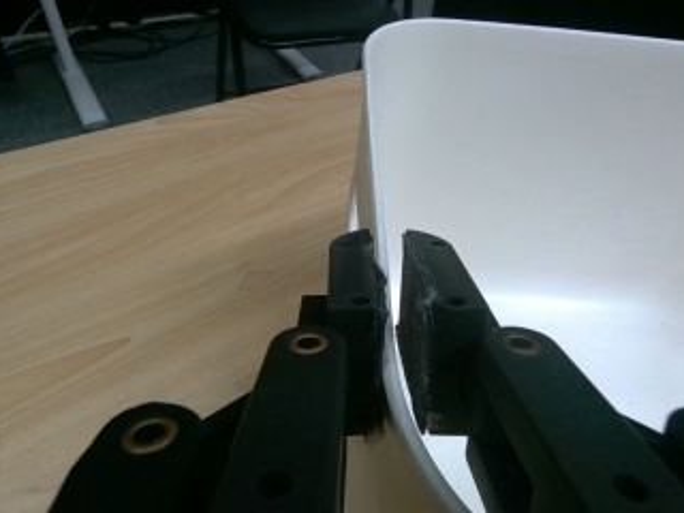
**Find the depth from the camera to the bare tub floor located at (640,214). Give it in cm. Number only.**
23.9

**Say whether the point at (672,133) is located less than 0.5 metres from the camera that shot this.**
Yes

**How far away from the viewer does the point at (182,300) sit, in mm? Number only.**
257

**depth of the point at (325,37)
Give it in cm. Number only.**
100.9

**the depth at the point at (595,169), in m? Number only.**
0.226

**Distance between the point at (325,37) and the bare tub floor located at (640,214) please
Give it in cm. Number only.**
91.4

